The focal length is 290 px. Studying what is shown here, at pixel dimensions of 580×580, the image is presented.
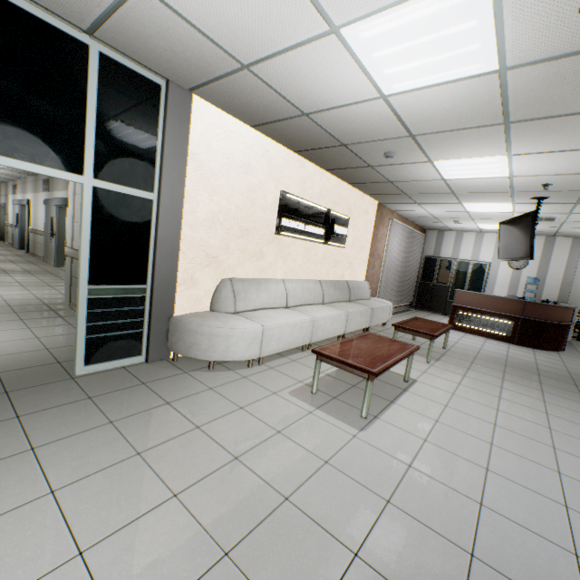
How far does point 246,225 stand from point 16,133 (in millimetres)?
2640

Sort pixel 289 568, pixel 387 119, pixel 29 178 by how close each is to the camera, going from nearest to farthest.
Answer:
pixel 289 568
pixel 387 119
pixel 29 178

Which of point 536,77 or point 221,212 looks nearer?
point 536,77

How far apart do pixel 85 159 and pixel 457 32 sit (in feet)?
10.9

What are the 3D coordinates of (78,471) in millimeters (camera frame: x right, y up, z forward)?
(-1384, -1188, 1896)

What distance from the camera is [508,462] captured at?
2.61m

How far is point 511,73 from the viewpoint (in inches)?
94.3

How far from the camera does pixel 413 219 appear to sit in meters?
10.0

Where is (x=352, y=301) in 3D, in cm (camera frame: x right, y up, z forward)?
(153, -28, 716)

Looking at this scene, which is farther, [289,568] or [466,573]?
[466,573]

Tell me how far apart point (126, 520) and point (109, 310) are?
7.34ft

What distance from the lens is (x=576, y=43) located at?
201 cm

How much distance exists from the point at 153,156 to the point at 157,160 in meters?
0.06

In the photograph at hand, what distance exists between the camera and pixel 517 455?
8.98 ft

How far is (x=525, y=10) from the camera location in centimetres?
183

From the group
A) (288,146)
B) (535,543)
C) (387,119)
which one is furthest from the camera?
(288,146)

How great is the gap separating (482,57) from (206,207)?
3.17m

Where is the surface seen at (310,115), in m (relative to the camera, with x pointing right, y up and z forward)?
(0.25, 2.15, 3.58)

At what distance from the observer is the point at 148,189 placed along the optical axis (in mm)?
3342

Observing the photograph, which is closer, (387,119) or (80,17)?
(80,17)

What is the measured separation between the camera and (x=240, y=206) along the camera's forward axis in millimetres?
4328

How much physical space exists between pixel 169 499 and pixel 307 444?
44.7 inches

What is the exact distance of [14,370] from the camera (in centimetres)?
304
